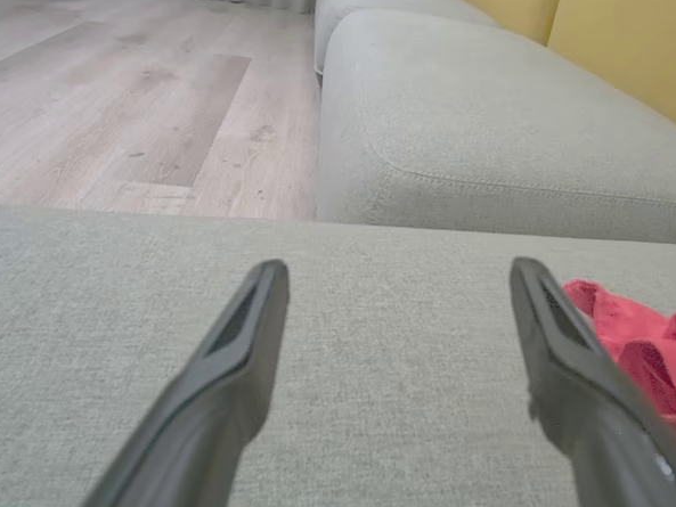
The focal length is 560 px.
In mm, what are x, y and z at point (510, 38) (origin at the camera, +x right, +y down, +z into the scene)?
(413, -520, 1282)

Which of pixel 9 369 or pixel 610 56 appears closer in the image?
pixel 9 369

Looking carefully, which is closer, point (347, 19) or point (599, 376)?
point (599, 376)

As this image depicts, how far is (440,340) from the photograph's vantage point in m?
0.259

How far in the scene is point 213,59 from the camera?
2.126 m

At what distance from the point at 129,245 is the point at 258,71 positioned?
1.876 metres

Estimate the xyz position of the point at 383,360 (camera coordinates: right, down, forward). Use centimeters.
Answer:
(2.0, 4.7, 24.5)

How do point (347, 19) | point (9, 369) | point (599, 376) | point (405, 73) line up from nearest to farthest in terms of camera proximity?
point (599, 376), point (9, 369), point (405, 73), point (347, 19)

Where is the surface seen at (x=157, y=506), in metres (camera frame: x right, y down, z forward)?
(-0.019, 0.027, 0.063)

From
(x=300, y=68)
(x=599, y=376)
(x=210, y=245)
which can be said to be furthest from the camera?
(x=300, y=68)

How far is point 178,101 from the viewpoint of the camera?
166.0 centimetres

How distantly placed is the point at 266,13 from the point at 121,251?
317.8cm

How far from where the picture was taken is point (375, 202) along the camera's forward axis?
0.586 m

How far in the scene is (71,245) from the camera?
0.318m

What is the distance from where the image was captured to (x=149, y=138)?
140.8 cm

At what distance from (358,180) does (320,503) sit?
0.460 m

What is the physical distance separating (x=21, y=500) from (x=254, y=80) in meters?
1.907

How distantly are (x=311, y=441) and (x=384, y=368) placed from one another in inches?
1.94

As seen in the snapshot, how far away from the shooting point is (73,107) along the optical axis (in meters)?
1.516

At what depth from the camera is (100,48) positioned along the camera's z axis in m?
2.077

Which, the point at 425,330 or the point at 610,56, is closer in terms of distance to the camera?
the point at 425,330

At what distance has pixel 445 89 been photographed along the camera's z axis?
74.5 centimetres

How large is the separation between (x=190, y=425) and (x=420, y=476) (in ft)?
0.465
